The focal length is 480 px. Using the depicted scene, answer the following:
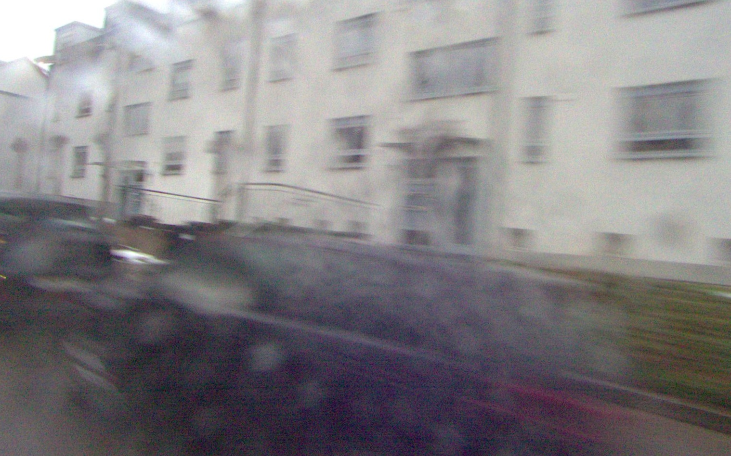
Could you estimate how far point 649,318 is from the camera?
4907mm

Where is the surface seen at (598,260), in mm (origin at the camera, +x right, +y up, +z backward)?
(4617, -623, -9283)

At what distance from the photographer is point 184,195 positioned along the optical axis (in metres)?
17.5

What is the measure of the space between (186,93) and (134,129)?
12.1 feet

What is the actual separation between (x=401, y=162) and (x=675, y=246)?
6.26m

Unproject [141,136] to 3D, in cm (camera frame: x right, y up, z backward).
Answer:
(-903, 358, -1952)

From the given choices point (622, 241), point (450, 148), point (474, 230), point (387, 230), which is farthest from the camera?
point (387, 230)

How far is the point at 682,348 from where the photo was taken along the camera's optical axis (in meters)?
4.58

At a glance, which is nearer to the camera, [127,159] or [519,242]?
[519,242]

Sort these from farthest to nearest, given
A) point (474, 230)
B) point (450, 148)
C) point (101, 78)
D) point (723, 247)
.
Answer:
1. point (101, 78)
2. point (474, 230)
3. point (723, 247)
4. point (450, 148)

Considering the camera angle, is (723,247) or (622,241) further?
(622,241)

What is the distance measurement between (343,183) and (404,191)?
1.92 meters

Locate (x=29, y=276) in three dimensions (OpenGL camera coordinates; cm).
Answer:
(-353, -49, -509)

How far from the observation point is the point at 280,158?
14.7 meters

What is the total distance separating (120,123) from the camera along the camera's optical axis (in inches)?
807

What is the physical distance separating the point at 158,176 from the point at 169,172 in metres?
0.81

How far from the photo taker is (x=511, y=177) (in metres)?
10.4

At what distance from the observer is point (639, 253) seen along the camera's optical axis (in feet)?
29.0

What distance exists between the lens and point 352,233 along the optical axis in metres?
10.8

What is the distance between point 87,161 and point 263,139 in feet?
37.7

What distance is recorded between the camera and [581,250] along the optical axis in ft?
31.0

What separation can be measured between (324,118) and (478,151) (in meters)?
4.85

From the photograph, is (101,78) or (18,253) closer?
(18,253)
